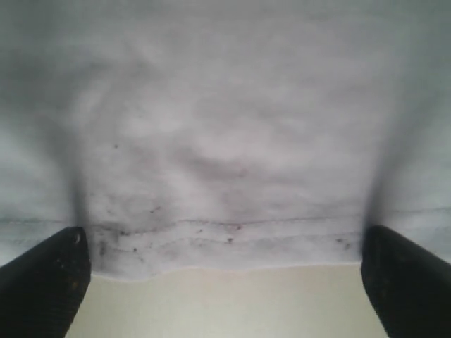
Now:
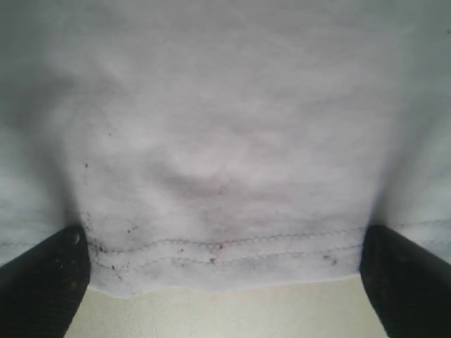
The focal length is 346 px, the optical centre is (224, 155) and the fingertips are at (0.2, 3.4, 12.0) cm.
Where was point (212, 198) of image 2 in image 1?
[232, 181]
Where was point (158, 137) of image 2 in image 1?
[185, 121]
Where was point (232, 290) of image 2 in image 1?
[247, 270]
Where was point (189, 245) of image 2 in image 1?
[208, 225]
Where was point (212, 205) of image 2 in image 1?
[232, 187]
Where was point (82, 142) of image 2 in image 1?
[112, 124]
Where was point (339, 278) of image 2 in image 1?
[351, 262]
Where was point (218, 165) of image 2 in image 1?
[237, 149]
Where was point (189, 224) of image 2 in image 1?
[209, 206]
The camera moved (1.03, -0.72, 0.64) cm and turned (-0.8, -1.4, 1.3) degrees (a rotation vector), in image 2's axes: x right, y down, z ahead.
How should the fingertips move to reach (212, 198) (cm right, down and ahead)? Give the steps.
Match in image 1: (232, 181)
Lens distortion: small
With the camera's turn undone = (232, 181) rotated by (0.8, 1.4, -1.3) degrees = (241, 176)
Shift in x = 241 − 212 = 29 px
Pixels from centre = 241 − 224 = 17 px
Depth = (focal length × move right − pixels from centre × move ahead) ÷ shift = (346 × 1.03 − 17 × 0.64) ÷ 29 = (356.38 − 10.88) ÷ 29 = 345.5 ÷ 29 = 11.9 cm
Right of the camera = (x − centre x) × depth ÷ focal length = (212 − 224) × 11.9 ÷ 346 = -0.4 cm
Down from the camera = (y − centre y) × depth ÷ focal length = (198 − 155) × 11.9 ÷ 346 = 1.5 cm
From the fingertips = (right, down, depth) − fingertips = (-0.4, 1.5, 11.9) − (0.2, 3.4, 12.0) = (-0.6, -1.9, -0.1) cm
Would closing now pinch that exact spot? no
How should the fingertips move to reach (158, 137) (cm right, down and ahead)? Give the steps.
Match in image 1: (185, 121)
Lens distortion: small
With the camera's turn undone = (185, 121) rotated by (0.8, 1.4, -1.3) degrees = (193, 117)
Shift in x = 193 − 158 = 35 px
Pixels from centre = 193 − 224 = -31 px
Depth = (focal length × move right − pixels from centre × move ahead) ÷ shift = (346 × 1.03 − (-31) × 0.64) ÷ 35 = (356.38 − (-19.84)) ÷ 35 = 376.22 ÷ 35 = 10.7 cm
Right of the camera = (x − centre x) × depth ÷ focal length = (158 − 224) × 10.7 ÷ 346 = -2.0 cm
Down from the camera = (y − centre y) × depth ÷ focal length = (137 − 155) × 10.7 ÷ 346 = -0.6 cm
From the fingertips = (right, down, depth) − fingertips = (-2.0, -0.6, 10.7) − (0.2, 3.4, 12.0) = (-2.2, -4.0, -1.3) cm
Would closing now pinch that exact spot? no
